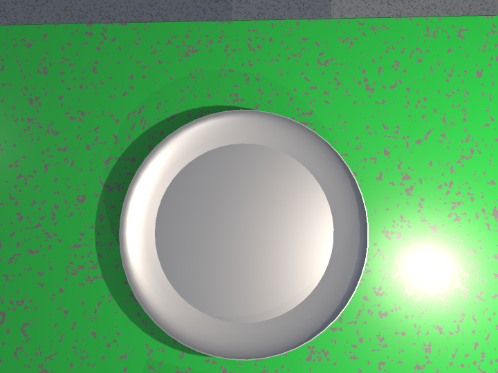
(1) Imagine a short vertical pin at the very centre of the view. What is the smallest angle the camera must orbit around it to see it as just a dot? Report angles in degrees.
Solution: 7°
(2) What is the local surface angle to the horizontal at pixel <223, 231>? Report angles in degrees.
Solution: 0°
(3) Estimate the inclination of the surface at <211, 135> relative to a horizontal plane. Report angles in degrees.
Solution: 23°
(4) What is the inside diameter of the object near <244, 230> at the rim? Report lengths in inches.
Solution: 11 inches
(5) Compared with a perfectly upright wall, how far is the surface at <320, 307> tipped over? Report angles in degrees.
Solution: 65°
